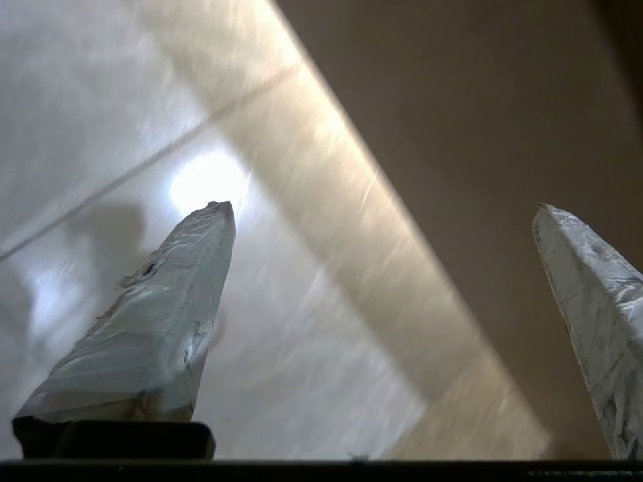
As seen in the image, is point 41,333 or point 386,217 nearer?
point 41,333

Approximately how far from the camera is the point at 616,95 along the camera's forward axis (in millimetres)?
186

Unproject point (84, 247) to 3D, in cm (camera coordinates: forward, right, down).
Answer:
(53.8, -28.5, 0.8)

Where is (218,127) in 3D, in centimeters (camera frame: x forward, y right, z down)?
(57.6, -13.4, -14.9)

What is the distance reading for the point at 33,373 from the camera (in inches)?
20.90

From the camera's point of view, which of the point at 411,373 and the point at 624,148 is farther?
the point at 411,373

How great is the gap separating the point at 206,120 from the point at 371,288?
0.334 meters

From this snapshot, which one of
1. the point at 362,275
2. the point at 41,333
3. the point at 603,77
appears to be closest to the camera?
the point at 603,77

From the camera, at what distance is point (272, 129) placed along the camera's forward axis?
598 millimetres

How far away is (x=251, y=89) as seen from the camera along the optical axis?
586 mm

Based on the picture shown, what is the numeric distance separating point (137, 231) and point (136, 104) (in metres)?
0.157

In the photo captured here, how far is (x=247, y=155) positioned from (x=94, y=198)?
0.192 metres

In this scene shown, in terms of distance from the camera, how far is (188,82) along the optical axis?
561mm

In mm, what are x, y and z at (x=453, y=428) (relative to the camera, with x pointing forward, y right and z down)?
(655, 205, 291)

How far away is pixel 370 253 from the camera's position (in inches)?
25.78

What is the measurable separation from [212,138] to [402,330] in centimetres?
40.2

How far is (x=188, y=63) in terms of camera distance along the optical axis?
56.0cm

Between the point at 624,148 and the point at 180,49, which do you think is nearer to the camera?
the point at 624,148

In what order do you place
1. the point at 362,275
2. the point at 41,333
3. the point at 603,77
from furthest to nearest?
the point at 362,275
the point at 41,333
the point at 603,77

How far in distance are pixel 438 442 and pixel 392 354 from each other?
0.149m

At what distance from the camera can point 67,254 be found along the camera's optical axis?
0.533 meters

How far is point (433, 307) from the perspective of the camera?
2.287 feet

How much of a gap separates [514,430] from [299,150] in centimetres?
49.4
